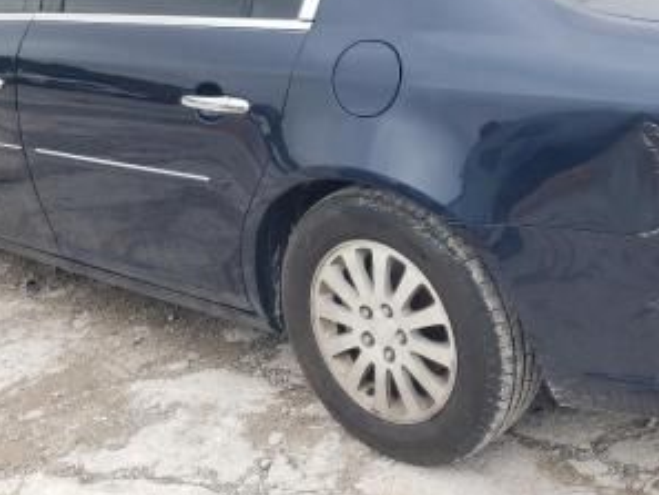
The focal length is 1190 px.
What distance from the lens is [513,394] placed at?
8.92 ft

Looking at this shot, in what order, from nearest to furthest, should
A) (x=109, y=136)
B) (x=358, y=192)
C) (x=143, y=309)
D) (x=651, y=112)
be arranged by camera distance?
(x=651, y=112)
(x=358, y=192)
(x=109, y=136)
(x=143, y=309)

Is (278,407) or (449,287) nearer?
(449,287)

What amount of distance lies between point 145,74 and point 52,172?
1.90ft

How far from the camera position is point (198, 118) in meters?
3.09

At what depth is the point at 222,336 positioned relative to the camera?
3847 mm

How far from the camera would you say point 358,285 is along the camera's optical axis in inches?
113

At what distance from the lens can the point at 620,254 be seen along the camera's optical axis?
2387mm

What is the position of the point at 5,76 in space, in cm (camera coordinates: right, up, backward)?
(-98, 52, -365)

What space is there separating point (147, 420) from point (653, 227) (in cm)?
164

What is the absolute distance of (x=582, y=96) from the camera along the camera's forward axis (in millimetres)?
2385

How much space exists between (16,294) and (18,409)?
895 mm

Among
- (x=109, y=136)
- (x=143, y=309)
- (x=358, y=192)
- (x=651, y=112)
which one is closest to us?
(x=651, y=112)

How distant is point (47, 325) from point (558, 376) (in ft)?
6.67

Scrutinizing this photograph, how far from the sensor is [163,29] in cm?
321

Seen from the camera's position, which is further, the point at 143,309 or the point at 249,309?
the point at 143,309

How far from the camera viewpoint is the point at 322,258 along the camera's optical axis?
9.60 ft

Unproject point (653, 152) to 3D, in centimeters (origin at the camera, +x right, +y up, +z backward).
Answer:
(64, 19, -230)

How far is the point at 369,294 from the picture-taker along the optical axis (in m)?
2.86

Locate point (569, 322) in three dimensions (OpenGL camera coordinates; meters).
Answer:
(0.51, -0.16, -2.52)

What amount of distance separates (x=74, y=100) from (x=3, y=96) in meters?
0.36

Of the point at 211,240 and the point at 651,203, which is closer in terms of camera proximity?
the point at 651,203

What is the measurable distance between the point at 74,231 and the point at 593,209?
1834 mm
